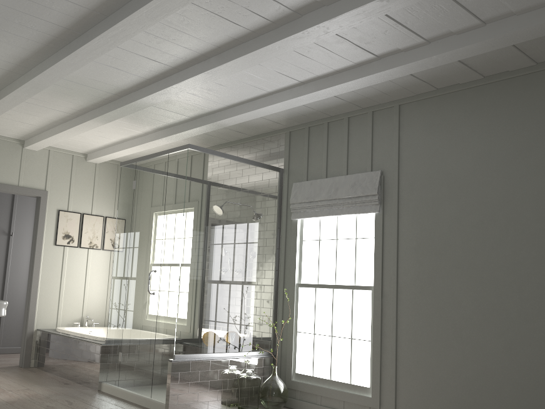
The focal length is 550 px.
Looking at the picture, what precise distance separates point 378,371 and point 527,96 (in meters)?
2.42

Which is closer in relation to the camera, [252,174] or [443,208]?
[443,208]

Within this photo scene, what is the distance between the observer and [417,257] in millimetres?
4549

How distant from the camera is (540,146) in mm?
4015

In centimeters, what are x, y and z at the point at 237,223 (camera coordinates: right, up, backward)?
(-34, -18, -532)

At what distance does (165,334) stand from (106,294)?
113 inches

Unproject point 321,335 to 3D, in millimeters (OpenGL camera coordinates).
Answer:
(451, -1205, -5126)

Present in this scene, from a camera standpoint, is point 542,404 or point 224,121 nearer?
point 542,404

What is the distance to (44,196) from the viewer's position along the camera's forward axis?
6.84 metres

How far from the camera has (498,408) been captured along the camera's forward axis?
12.9ft

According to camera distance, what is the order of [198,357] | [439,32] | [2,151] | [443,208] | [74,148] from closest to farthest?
[439,32]
[443,208]
[198,357]
[2,151]
[74,148]

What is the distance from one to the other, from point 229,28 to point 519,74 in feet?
7.05

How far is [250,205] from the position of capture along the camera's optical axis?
17.9 feet

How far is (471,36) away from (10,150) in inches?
213

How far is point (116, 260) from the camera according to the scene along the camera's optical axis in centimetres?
561

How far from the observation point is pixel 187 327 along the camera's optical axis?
4803mm

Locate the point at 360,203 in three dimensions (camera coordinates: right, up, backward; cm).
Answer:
(78, 1, -497)

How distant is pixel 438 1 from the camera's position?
3275mm

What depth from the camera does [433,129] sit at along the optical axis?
4621mm

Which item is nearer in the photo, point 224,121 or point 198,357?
point 198,357

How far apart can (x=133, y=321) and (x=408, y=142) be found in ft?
9.87

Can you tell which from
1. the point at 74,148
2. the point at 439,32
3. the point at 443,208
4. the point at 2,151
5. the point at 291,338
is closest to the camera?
the point at 439,32

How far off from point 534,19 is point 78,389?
16.4ft
